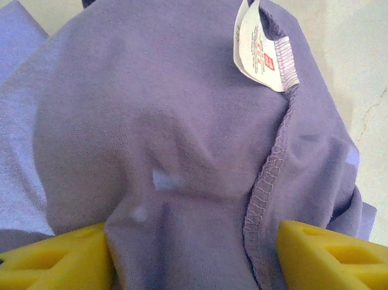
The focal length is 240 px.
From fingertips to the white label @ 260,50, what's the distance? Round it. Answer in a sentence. Right now, the white label @ 260,50 is 3 inches from the gripper tips.
